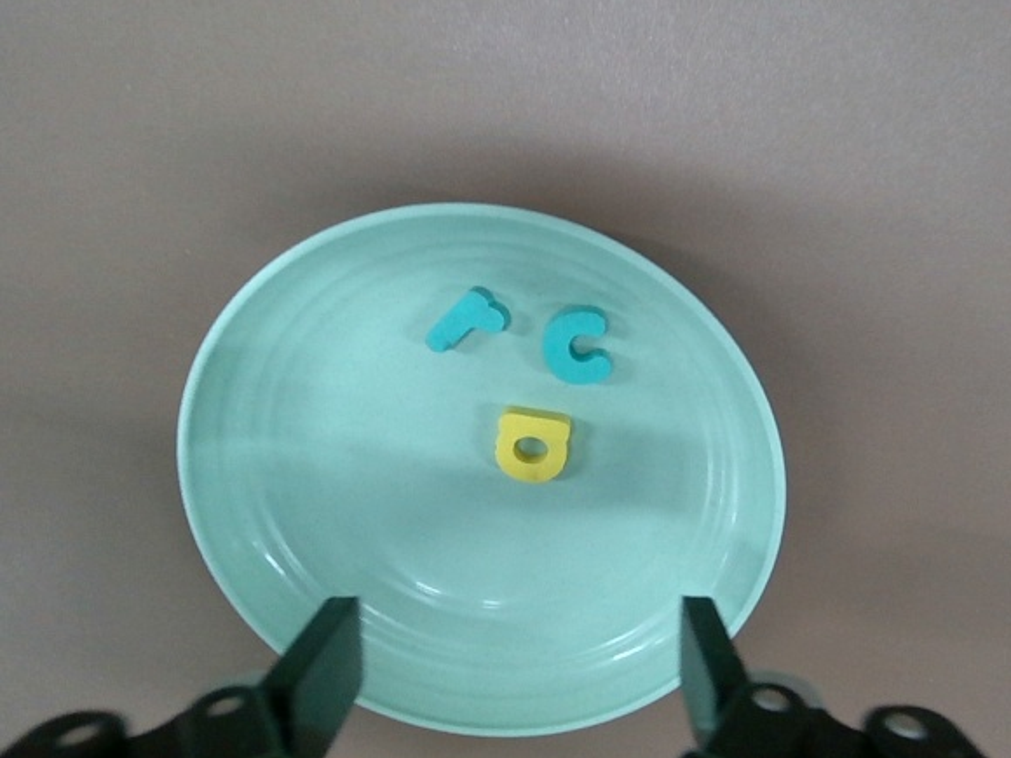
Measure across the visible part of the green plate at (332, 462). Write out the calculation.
Real size ≈ 19.5 cm
Edges: (227, 306), (737, 631)
Size in the image = √((737 - 227)² + (631 - 306)²) = 605 px
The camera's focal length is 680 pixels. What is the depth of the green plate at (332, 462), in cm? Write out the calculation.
Distance from the camera = focal length · real size / size in the image = 680 · 19.5 / 605 = 21.9 cm
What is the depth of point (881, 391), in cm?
22.7
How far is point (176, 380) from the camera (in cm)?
24.1
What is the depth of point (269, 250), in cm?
22.2
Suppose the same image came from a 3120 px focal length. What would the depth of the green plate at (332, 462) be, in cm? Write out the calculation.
Distance from the camera = focal length · real size / size in the image = 3120 · 19.5 / 605 = 100.6 cm
